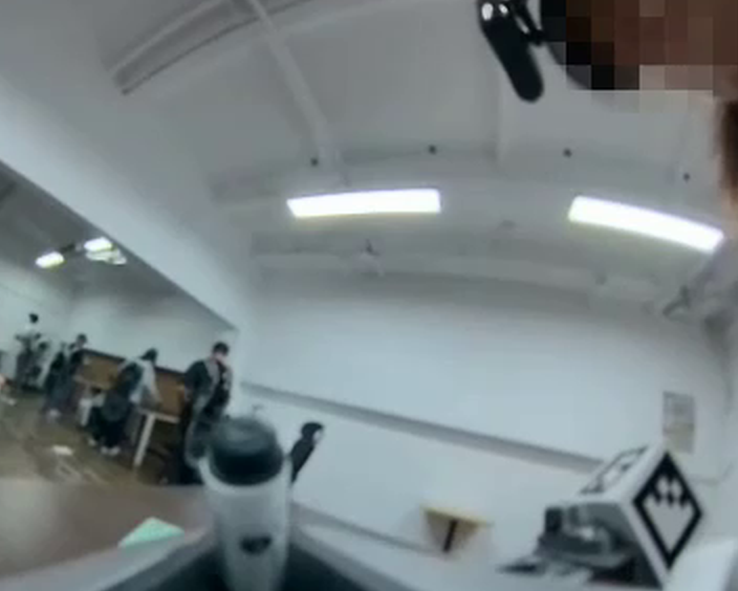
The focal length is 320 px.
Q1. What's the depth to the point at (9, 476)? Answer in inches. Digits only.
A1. 39.8

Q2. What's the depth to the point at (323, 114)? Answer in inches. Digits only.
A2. 104.7

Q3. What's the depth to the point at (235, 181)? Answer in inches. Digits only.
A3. 134.1

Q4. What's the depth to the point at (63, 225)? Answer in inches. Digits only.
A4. 161.8

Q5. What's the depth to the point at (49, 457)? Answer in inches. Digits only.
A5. 64.8

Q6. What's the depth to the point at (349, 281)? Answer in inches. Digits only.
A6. 164.1

